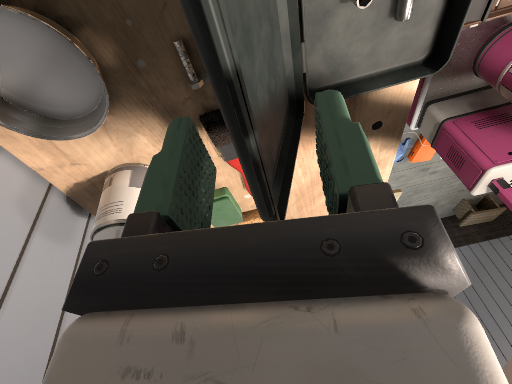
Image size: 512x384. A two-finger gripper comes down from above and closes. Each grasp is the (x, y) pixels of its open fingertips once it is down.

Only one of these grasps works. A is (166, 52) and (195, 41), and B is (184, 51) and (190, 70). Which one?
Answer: A

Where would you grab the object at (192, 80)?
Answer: [[175, 65], [201, 60]]

